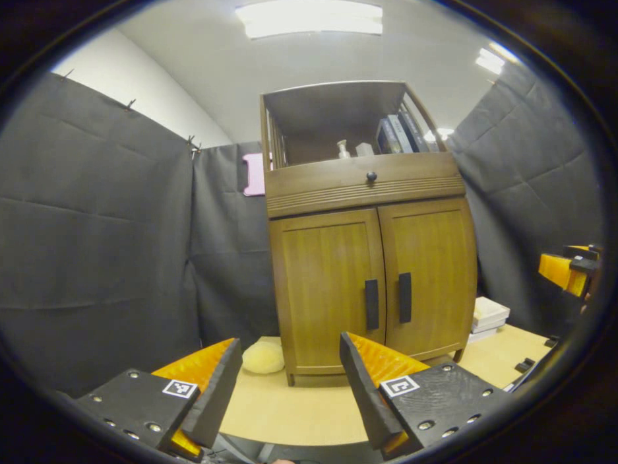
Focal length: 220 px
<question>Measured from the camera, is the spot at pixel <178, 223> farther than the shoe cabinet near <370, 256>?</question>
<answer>yes</answer>
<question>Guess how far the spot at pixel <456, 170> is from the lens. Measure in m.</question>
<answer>That's 0.497 m.</answer>
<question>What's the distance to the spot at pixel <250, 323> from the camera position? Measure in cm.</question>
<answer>116.7 cm from the camera.</answer>
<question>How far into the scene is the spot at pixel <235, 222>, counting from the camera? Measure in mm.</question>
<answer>It's roughly 1256 mm from the lens.</answer>
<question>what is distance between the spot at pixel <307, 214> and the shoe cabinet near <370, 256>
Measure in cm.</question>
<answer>Somewhere around 20.6 cm.</answer>
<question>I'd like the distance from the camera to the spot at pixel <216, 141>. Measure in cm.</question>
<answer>It's roughly 239.6 cm from the lens.</answer>
